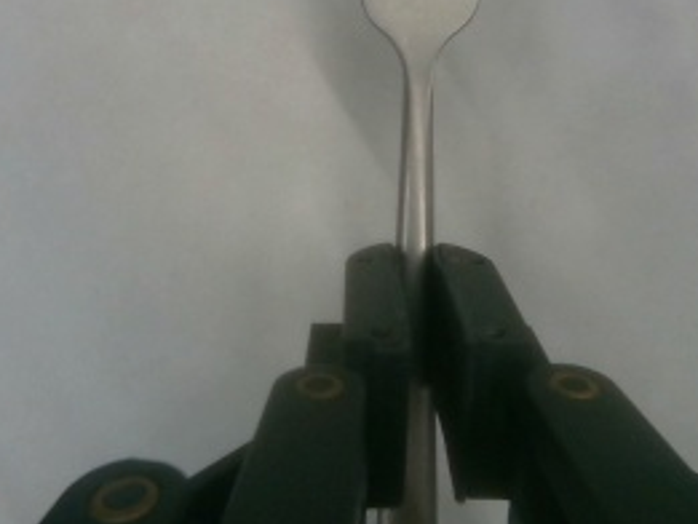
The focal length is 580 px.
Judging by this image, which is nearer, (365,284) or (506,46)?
(365,284)

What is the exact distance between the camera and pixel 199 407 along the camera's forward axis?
0.136 meters

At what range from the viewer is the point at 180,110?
0.139m

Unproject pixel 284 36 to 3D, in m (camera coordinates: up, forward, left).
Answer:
(0.054, 0.139, 0.015)

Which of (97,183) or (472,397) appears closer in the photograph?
(472,397)

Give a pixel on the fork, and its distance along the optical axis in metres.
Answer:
(418, 12), 0.088 metres

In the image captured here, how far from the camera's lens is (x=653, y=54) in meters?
0.137

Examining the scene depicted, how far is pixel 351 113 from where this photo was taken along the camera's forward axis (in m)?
0.138

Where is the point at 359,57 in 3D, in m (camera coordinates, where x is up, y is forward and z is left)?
(0.049, 0.138, -0.003)

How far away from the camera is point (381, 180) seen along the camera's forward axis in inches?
5.40

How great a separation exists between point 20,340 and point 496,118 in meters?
0.123

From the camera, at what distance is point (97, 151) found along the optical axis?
0.455ft

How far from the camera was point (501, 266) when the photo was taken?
13.6 centimetres

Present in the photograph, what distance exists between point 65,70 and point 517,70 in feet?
0.356

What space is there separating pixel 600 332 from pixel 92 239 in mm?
121

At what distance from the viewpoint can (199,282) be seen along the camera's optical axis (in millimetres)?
137

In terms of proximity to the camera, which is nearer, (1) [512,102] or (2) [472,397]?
(2) [472,397]

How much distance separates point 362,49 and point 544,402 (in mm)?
101
